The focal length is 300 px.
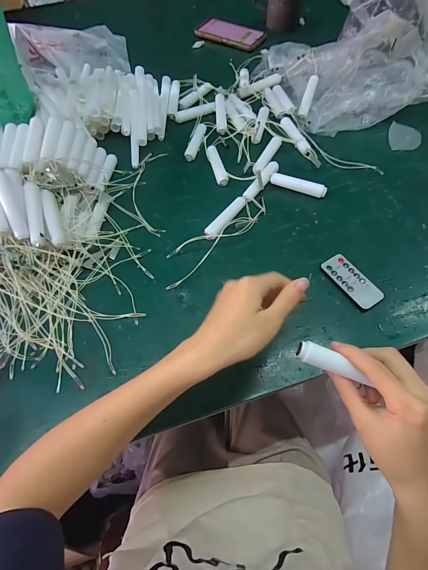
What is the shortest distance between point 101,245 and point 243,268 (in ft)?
0.703

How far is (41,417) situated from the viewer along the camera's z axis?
1.161 feet

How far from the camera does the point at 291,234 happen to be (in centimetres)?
45.8

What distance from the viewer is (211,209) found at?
0.486 m

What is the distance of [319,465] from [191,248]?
0.448m

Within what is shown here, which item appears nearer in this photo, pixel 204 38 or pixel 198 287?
pixel 198 287

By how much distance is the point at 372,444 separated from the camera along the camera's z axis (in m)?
0.257

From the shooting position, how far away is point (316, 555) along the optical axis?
1.319 feet

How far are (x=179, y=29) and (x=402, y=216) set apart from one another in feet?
2.558

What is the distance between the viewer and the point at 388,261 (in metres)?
0.424

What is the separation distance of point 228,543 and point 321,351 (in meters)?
0.314

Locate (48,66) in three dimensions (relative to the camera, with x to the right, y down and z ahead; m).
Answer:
(-0.381, -0.501, 0.690)

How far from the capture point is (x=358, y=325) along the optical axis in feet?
1.269

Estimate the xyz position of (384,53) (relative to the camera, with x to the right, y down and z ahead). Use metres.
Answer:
(0.320, -0.435, 0.563)

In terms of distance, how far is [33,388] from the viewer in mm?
362

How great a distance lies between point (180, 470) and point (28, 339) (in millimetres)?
364

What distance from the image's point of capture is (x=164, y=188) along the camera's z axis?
0.514m

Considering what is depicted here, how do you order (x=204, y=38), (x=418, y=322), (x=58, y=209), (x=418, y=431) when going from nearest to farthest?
(x=418, y=431)
(x=418, y=322)
(x=58, y=209)
(x=204, y=38)

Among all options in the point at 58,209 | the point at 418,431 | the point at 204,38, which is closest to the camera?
the point at 418,431

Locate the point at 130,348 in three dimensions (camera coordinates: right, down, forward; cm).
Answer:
(-10.5, 8.0, 38.1)

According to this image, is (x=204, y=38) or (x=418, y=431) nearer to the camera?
(x=418, y=431)

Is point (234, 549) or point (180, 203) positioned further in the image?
point (180, 203)

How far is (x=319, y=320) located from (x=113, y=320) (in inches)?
10.63
